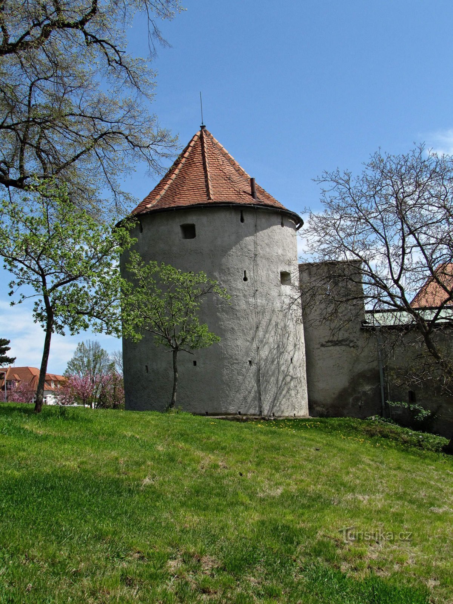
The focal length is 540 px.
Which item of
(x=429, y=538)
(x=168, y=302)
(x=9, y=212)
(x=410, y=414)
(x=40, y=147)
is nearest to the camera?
(x=429, y=538)

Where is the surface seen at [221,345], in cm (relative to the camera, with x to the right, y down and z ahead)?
(-15, 128, 1577)

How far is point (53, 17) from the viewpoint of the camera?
10398 mm

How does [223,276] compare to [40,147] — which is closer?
[40,147]

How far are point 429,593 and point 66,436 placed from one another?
208 inches

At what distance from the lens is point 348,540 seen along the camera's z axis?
18.1ft

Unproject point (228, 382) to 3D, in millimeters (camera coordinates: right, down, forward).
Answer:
(71, 2335, 15586)

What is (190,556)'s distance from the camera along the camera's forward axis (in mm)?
4508

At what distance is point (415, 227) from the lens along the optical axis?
44.1 feet

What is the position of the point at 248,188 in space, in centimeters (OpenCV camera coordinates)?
(74, -375, 1762)

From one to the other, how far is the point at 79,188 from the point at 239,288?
572 centimetres

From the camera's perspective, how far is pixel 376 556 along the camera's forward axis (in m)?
5.24

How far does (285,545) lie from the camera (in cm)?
511

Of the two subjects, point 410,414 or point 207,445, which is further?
point 410,414

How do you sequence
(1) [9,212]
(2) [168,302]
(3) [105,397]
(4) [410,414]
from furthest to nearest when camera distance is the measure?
1. (3) [105,397]
2. (4) [410,414]
3. (2) [168,302]
4. (1) [9,212]

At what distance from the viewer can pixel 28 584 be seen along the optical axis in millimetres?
3527

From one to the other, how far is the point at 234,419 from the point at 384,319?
683 cm

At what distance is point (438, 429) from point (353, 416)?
283 centimetres

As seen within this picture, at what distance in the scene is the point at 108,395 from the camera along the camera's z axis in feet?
135

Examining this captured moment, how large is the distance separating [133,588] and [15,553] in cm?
93

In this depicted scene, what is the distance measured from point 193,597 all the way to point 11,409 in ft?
22.3

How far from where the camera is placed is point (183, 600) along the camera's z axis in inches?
148
